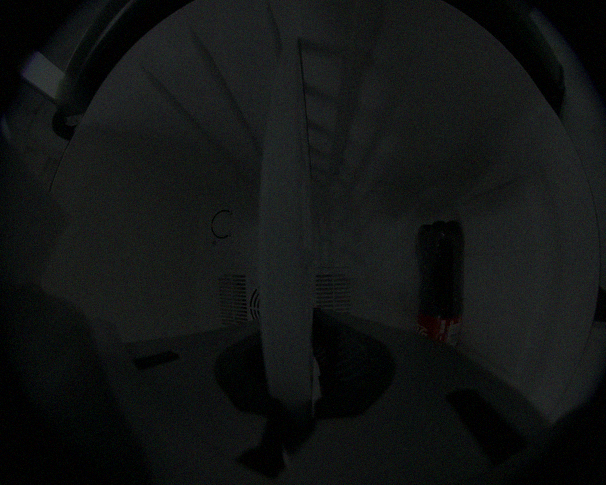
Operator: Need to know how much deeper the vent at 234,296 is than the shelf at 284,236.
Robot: 12.4 centimeters
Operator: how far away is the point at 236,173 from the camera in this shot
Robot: 15.7 centimeters
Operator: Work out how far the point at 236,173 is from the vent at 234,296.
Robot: 16.2 centimeters
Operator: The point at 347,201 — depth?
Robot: 18.7 centimeters
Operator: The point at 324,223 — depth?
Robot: 18.6 centimeters
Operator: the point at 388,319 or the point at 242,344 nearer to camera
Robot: The point at 242,344
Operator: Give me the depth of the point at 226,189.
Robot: 18.6 centimeters
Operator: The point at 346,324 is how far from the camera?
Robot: 7.9 centimeters
